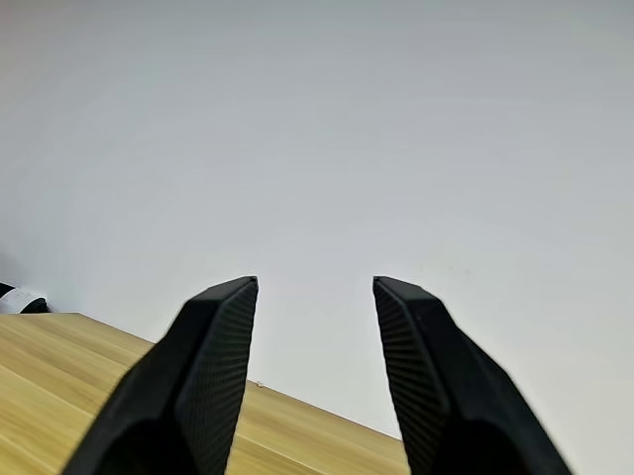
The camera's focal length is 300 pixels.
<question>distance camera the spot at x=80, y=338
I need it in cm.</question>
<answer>78.5 cm.</answer>
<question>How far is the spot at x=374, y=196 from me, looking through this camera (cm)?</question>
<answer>70.4 cm.</answer>
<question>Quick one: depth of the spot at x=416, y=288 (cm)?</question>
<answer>8.1 cm.</answer>
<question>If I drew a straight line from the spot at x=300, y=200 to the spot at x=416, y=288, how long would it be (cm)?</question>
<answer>69.1 cm.</answer>
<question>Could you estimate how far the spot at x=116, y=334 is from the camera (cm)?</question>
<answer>87.1 cm.</answer>
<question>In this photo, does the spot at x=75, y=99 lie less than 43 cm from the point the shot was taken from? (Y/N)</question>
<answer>N.</answer>
